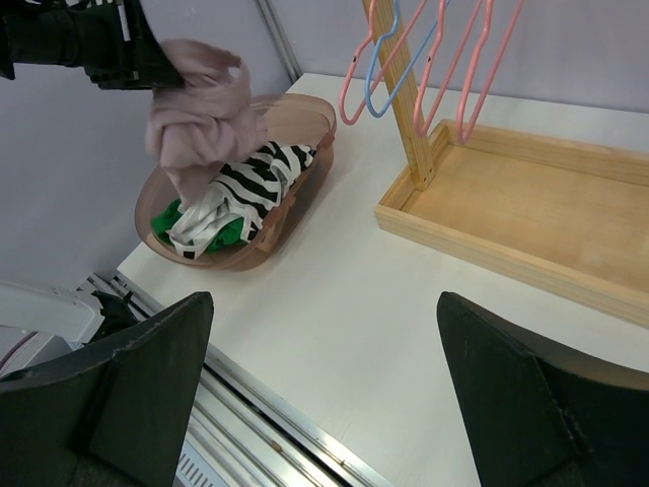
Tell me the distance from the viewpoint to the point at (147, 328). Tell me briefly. Estimated at 10.5 centimeters.
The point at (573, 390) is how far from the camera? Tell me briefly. Somewhere near 6.8 centimeters.
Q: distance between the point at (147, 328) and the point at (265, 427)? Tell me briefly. My estimate is 50.8 centimeters.
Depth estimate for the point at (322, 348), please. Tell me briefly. The depth is 59.8 centimeters.
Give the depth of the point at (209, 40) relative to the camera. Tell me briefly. It's 89.7 centimeters away.
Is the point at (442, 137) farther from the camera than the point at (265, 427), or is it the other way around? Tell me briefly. The point at (442, 137) is further away.
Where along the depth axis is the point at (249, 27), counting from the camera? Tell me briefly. That's 96.7 centimeters.
